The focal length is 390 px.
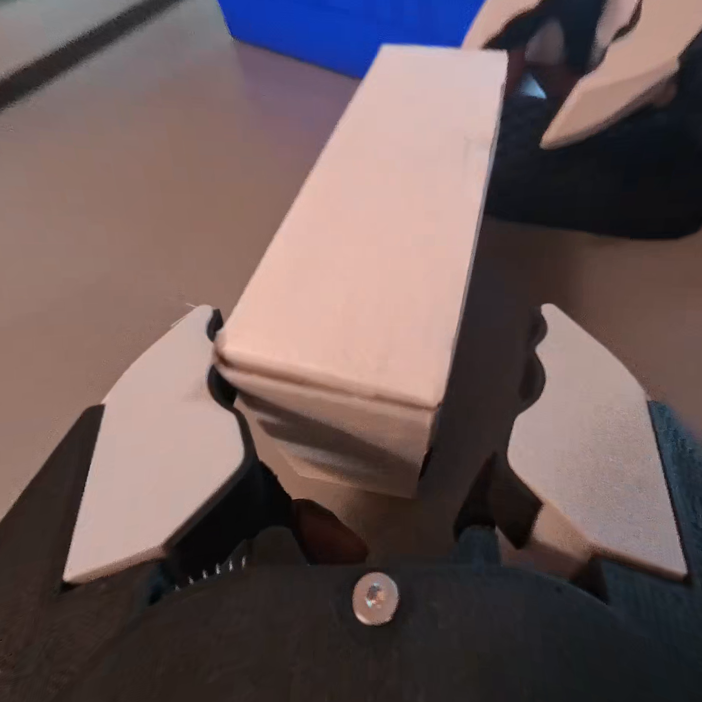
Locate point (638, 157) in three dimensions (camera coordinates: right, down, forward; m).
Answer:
(0.191, -0.129, 0.237)

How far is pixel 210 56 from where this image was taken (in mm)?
376

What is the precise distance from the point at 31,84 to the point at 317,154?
286 mm

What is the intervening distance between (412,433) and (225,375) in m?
0.047

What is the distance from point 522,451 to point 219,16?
21.69 inches

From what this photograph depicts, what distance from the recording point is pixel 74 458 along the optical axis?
78mm

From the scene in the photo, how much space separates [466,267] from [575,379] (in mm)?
37

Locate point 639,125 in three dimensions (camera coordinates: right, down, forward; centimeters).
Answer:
(20.6, -16.1, 25.3)

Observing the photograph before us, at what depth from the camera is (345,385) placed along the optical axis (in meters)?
0.086

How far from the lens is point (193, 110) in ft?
1.080

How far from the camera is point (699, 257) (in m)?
0.218

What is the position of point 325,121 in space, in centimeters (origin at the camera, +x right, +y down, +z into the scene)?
(-1.8, -18.8, 31.1)

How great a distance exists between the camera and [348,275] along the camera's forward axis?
98mm

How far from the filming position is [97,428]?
83 mm

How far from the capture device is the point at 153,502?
69 millimetres

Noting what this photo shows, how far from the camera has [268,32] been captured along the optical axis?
1.173 ft
